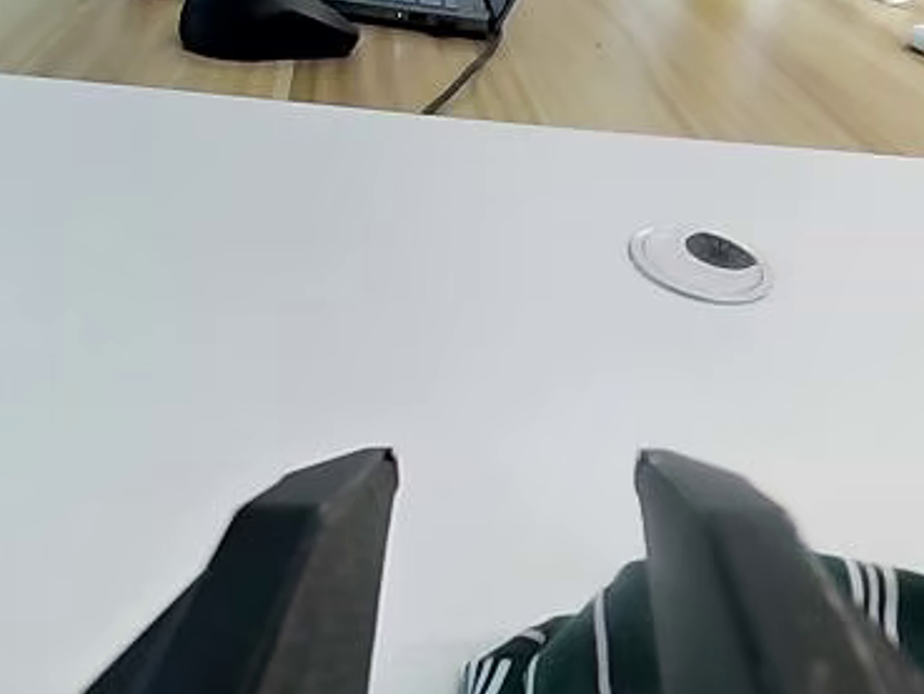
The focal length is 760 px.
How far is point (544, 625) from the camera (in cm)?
17.3
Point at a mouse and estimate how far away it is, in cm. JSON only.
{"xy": [241, 16], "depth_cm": 41.9}
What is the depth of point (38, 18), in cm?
42.2
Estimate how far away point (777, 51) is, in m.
0.589
